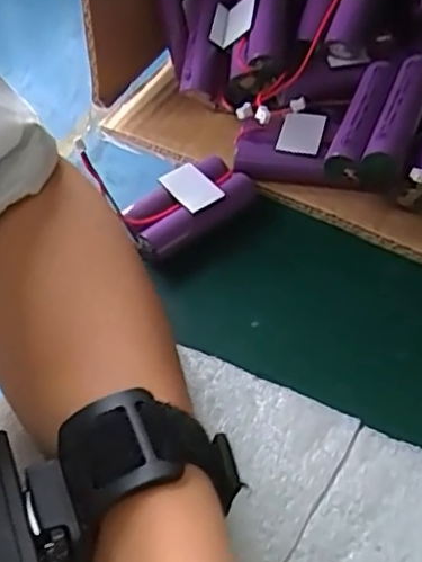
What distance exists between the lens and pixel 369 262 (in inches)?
13.50

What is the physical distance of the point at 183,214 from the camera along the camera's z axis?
335 mm

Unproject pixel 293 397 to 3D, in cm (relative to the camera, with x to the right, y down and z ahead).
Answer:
(3.3, 4.9, 27.9)

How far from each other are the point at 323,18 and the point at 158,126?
0.10 m

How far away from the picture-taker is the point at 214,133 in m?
0.39

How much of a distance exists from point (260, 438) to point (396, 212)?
0.15 m

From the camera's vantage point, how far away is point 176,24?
0.40m

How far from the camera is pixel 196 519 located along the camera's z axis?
7.30 inches

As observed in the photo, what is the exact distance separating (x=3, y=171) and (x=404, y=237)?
19.4 centimetres

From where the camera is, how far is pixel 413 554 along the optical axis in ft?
0.78

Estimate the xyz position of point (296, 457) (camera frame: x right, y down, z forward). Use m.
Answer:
(0.033, 0.070, 0.260)

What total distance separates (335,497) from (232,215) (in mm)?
155

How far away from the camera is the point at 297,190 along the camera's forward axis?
36.0 centimetres

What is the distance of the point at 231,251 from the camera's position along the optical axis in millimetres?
341

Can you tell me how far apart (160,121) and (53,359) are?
212 millimetres

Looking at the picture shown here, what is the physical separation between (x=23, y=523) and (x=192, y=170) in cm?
20.9

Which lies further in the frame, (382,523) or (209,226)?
(209,226)

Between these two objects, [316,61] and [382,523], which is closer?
[382,523]

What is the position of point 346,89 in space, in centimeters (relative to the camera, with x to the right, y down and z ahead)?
(6.8, -9.7, 36.7)

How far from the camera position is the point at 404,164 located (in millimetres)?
314
